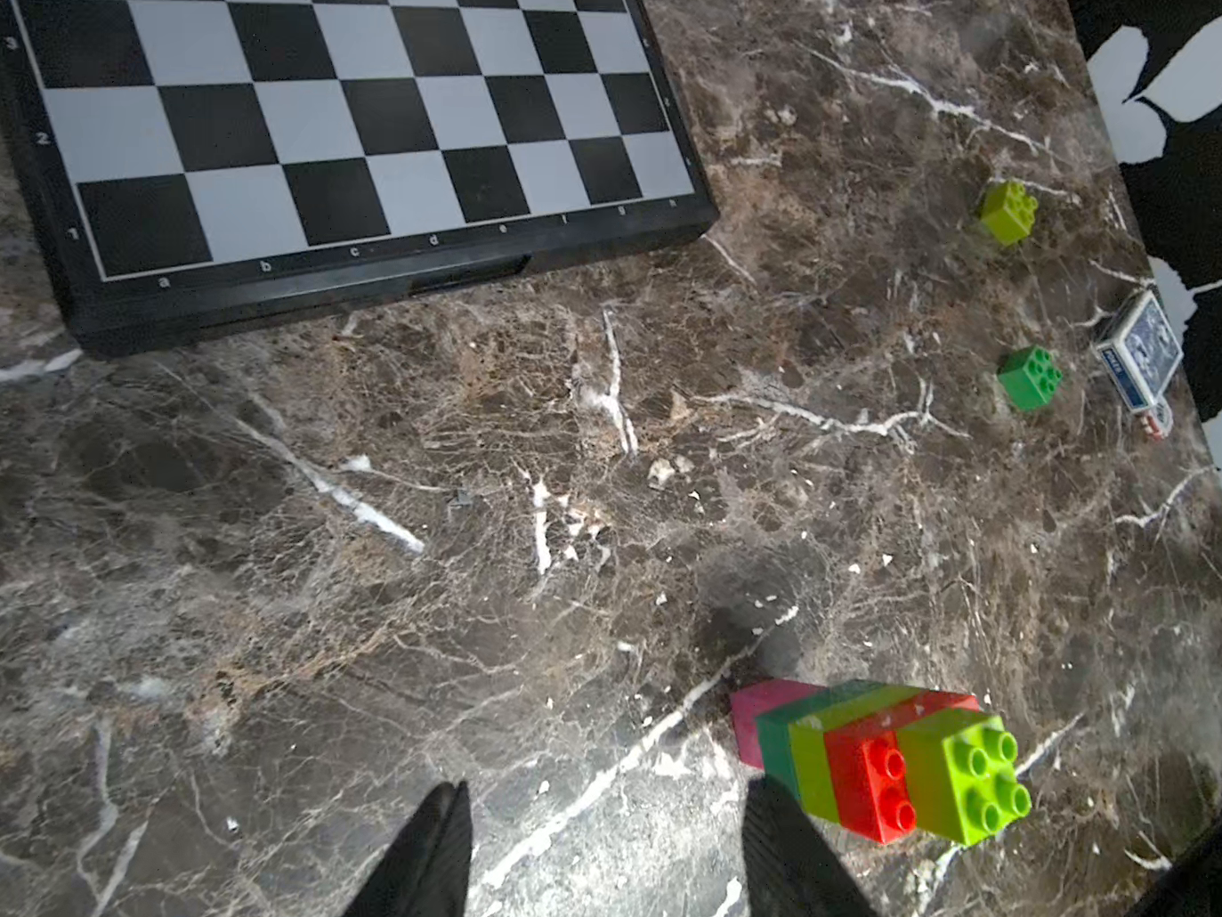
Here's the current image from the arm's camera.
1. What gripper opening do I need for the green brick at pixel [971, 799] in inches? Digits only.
1.5
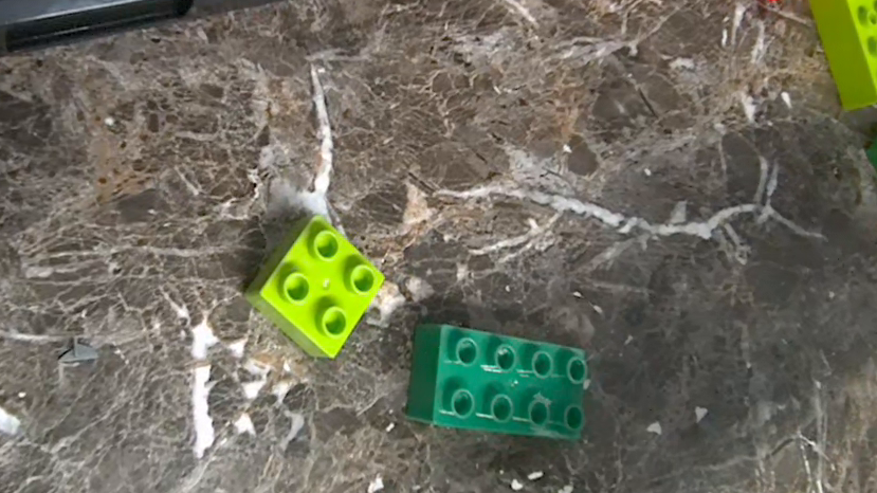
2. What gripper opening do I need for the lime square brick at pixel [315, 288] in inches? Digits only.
1.4
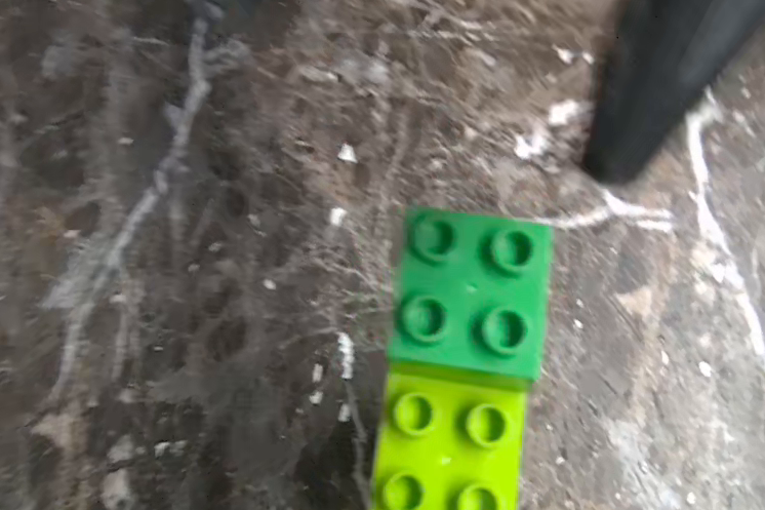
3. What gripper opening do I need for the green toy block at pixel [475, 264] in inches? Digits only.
1.2
